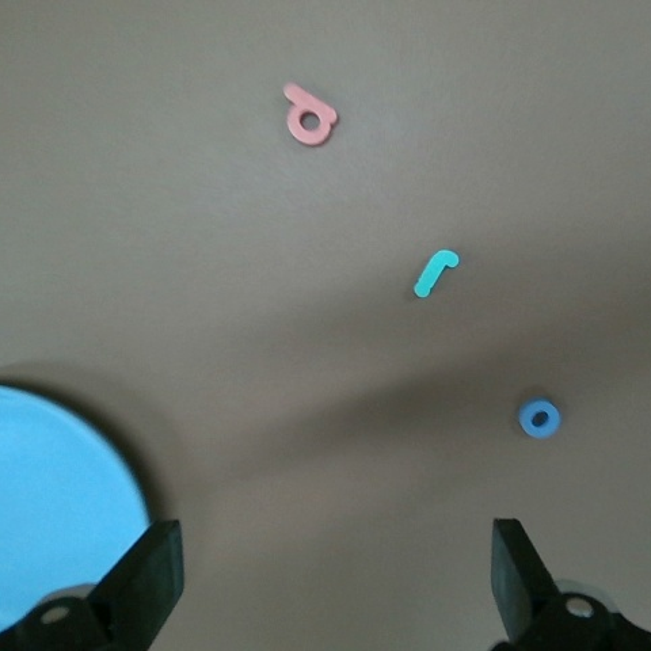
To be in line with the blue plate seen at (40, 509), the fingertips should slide 207 millimetres to the left.
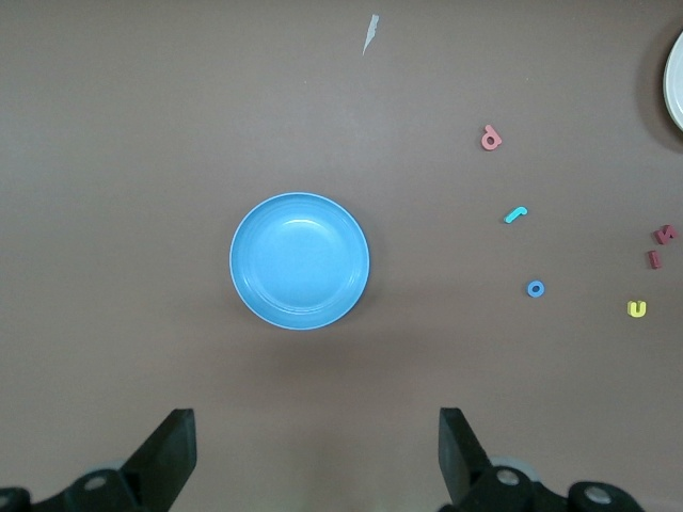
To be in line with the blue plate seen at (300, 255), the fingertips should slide 55 millimetres to the left.
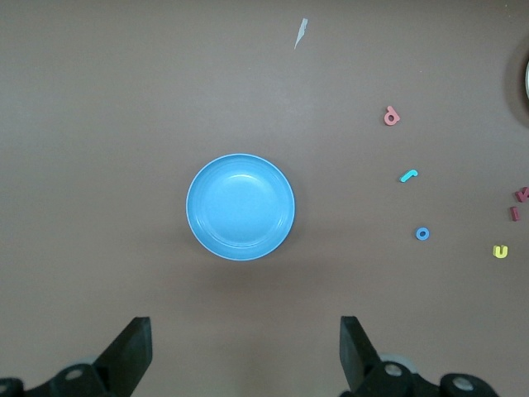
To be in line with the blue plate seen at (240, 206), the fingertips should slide 41 millimetres to the left.
